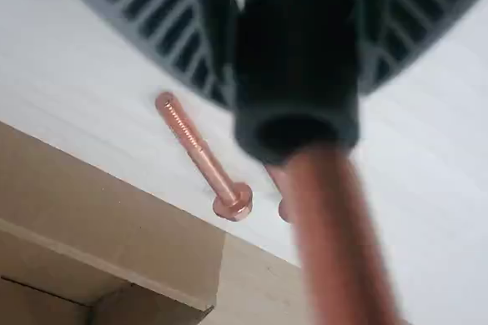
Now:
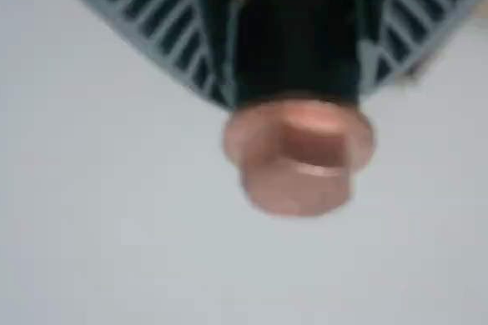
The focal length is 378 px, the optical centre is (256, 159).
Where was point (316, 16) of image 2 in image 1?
moved
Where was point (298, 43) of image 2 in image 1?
moved
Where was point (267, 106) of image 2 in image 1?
moved
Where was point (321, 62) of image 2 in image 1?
on the gripper
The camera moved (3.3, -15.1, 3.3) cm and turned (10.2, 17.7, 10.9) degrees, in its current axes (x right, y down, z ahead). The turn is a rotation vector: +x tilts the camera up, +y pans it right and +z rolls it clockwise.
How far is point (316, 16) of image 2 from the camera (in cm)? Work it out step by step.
In image 1: it moved, so can't triangulate
Depth by eye ≈ 10.2 cm
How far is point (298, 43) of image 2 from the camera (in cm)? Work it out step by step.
In image 1: it moved, so can't triangulate
Depth by eye ≈ 9.9 cm
